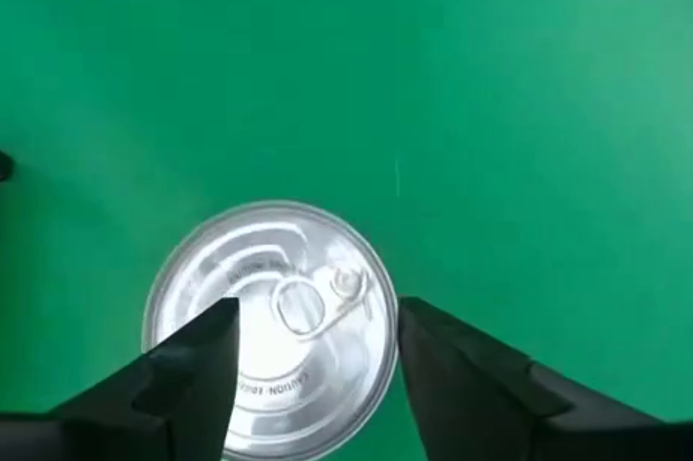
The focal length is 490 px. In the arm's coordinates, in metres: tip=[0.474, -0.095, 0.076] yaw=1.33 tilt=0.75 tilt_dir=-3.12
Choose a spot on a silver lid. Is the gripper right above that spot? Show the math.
Silver lid: pixel (274, 331)
Going straight down, the gripper lands at: (346, 341)
Offset right in the picture ≈ -0.022 m
Offset up in the picture ≈ 0.004 m
Picture right, in the arm's axes = (cos(yaw), sin(yaw)) = (cos(1.33), sin(1.33)) = (0.238, 0.971)
Picture up, in the arm's axes = (-sin(yaw), cos(yaw)) = (-0.971, 0.238)
Move = offset right × picture right + offset up × picture up = -0.022 × (0.238, 0.971) + 0.004 × (-0.971, 0.238) = (-0.009, -0.020) m
Goal = tip + move = (0.474, -0.095) + (-0.009, -0.020) = (0.465, -0.115) m
Distance to move = √((-0.009)² + (-0.020)²) = 0.022 m
Lined up (within 0.02 m)? 0.022 ≥ 0.02, so no
